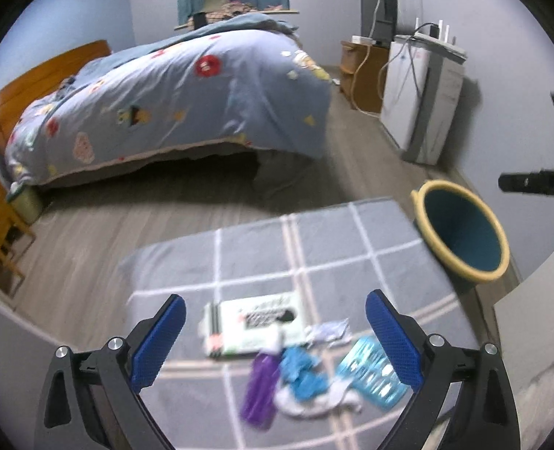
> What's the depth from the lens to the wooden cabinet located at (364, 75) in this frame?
Its depth is about 117.4 cm.
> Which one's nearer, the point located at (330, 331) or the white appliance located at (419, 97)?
The point located at (330, 331).
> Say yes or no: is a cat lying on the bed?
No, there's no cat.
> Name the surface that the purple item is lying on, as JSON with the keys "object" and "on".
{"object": "purple item", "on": "grey checked cloth"}
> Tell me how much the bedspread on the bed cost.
Can't tell from the photo.
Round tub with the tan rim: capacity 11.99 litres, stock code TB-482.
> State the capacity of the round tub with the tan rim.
The tub's capacity is 11.99 litres.
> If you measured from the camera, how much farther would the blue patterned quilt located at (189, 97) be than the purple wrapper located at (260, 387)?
About 35.8 cm further away.
